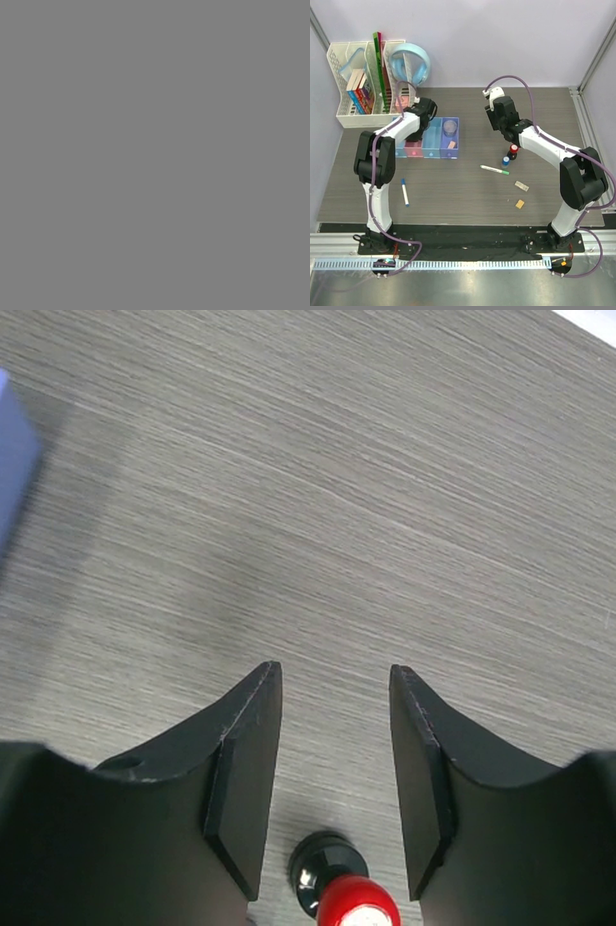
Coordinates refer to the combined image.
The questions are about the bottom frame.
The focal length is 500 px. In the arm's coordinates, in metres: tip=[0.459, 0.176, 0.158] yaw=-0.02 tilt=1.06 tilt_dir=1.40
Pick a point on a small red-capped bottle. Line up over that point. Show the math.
Small red-capped bottle: at (357, 907)
Spot straight below the gripper: (271, 688)
Gap right in the image: about 0.031 m
Gap up in the image: about -0.094 m
Image right, in the arm's axes = (cos(yaw), sin(yaw)) = (cos(-0.02), sin(-0.02)) = (1.000, -0.020)
Image up, in the arm's axes = (-sin(yaw), cos(yaw)) = (0.020, 1.000)
Move = gap right * image right + gap up * image up = 0.031 * (1.000, -0.020) + (-0.094) * (0.020, 1.000) = (0.029, -0.095) m
Goal = tip + move = (0.459, 0.176) + (0.029, -0.095) = (0.488, 0.081) m
Distance to move = sqrt(0.029^2 + (-0.095)^2) = 0.099 m
Lined up already (within 0.02 m)? 0.099 >= 0.02, so no
